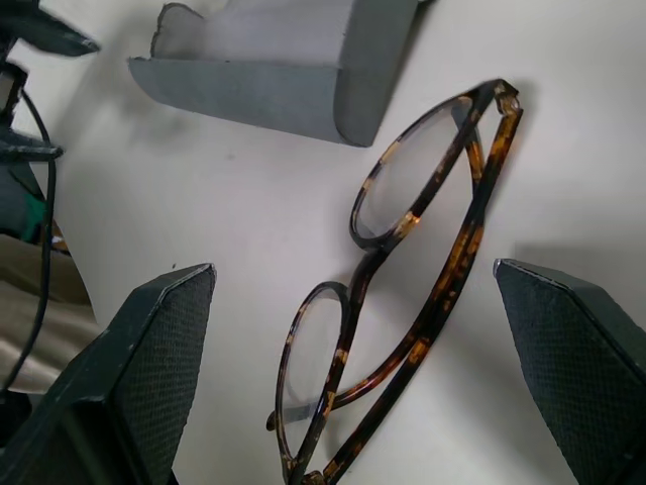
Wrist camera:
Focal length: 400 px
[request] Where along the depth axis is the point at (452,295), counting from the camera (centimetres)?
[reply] 11.1
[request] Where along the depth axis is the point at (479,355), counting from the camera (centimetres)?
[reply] 10.3
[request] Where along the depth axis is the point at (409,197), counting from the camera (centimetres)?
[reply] 12.8
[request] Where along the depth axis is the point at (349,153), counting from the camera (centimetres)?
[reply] 14.8
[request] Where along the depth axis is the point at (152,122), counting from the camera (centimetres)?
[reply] 24.9
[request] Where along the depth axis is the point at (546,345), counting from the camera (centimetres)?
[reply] 7.9
